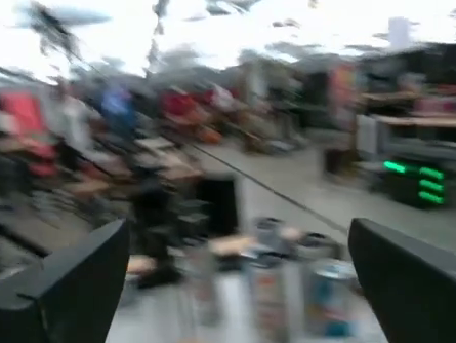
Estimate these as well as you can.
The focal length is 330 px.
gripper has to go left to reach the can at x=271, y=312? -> No.
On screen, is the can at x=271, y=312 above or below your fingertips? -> In the shot, the can at x=271, y=312 is below the fingertips.
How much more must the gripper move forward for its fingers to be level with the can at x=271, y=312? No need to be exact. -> The can at x=271, y=312: 0.28 m.
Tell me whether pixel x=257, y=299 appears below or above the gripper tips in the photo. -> In the photo, pixel x=257, y=299 is below the gripper tips.
